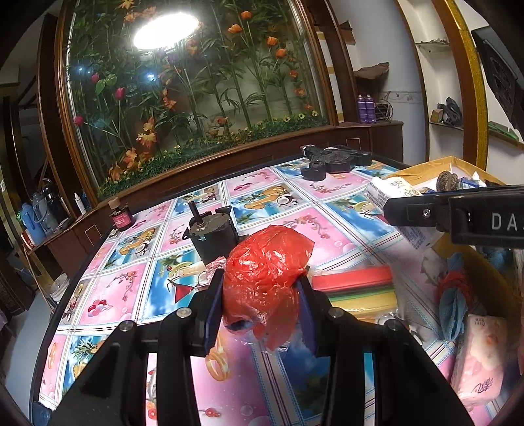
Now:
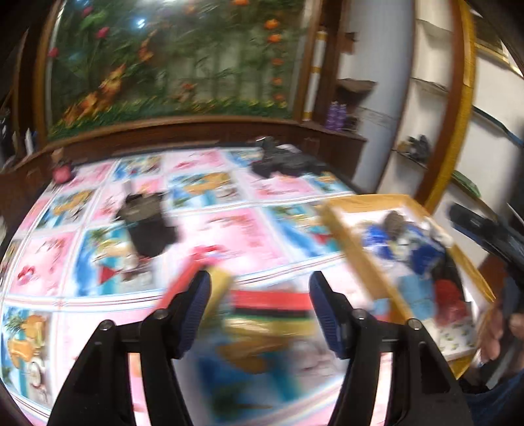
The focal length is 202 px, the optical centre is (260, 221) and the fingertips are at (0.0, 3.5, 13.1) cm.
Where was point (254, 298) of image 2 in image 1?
[335, 280]
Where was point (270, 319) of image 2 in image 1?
[355, 296]
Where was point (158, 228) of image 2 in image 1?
[229, 240]
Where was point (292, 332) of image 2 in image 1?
[379, 304]
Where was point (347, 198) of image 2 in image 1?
[399, 173]
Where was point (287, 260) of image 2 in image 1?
[358, 244]
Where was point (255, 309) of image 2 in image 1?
[340, 289]
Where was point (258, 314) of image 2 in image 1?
[343, 294]
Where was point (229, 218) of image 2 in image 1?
[294, 220]
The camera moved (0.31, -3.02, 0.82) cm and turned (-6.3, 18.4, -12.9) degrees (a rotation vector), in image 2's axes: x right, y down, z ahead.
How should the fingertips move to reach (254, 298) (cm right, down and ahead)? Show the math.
In image 1: (335, 280)
Lens distortion: small
Corrected for the turn = (335, 280) rotated by (6.3, -18.4, 12.9) degrees = (255, 261)
Shift in y = 261 - 298 = -37 px
Pixels from centre = 261 - 221 = 40 px
Depth = (focal length · move down - pixels from centre · move ahead) / shift = (202 · (-3.02) - 40 · 0.82) / (-37) = (-610.04 - 32.8) / (-37) = -642.84 / (-37) = 17.4 cm
Right of the camera ≈ -0.5 cm
Down from the camera ≈ 7.0 cm
Offset = (right, down, depth) - fingertips = (-0.5, 7.0, 17.4) - (0.0, 3.5, 13.1) = (-0.5, 3.5, 4.3) cm
Between the fingers? no
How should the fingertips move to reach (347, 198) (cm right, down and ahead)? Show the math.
In image 1: (399, 173)
Lens distortion: too large to triangulate
Estimated depth ≈ 31.6 cm
Right of the camera ≈ 14.8 cm
Down from the camera ≈ -4.0 cm
Offset = (right, down, depth) - fingertips = (14.8, -4.0, 31.6) - (0.0, 3.5, 13.1) = (14.8, -7.5, 18.5) cm
Between the fingers? no
